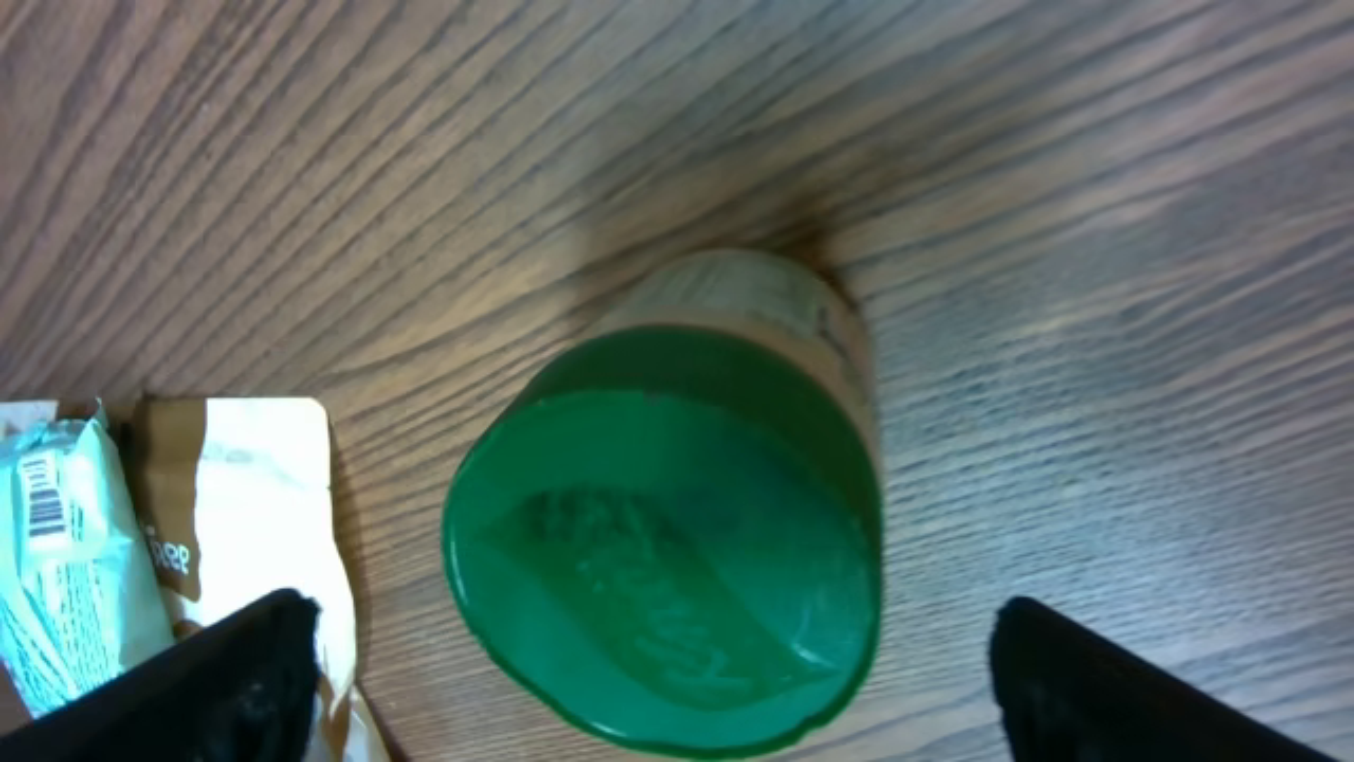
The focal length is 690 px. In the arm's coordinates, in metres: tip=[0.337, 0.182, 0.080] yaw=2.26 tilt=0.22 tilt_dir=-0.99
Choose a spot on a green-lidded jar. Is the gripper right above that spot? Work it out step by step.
Green-lidded jar: at (661, 519)
Where the gripper would land: (673, 614)
Offset right in the picture ≈ -0.002 m
Offset up in the picture ≈ 0.017 m
Picture right, in the arm's axes = (cos(yaw), sin(yaw)) = (cos(2.26), sin(2.26)) = (-0.636, 0.772)
Picture up, in the arm's axes = (-sin(yaw), cos(yaw)) = (-0.772, -0.636)
Move = offset right · picture right + offset up · picture up = -0.002 · (-0.636, 0.772) + 0.017 · (-0.772, -0.636) = (-0.012, -0.012) m
New position = tip + move = (0.337, 0.182) + (-0.012, -0.012) = (0.325, 0.170) m
Distance to move = √((-0.012)² + (-0.012)²) = 0.017 m
Lined up (within 0.02 m)? 0.017 < 0.02, so yes
